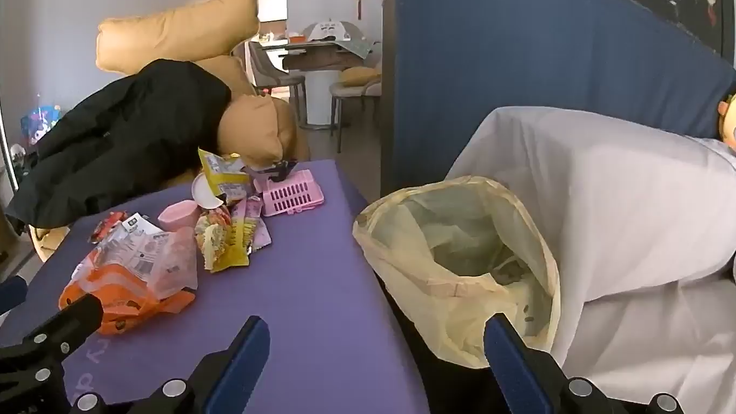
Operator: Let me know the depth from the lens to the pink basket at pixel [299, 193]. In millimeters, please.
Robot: Its depth is about 426mm.
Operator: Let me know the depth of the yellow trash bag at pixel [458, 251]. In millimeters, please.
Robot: Its depth is about 406mm.
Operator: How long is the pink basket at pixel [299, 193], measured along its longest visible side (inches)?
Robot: I'd guess 2.9in.
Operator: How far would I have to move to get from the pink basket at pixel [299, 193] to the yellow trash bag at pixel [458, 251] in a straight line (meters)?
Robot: My estimate is 0.216m.
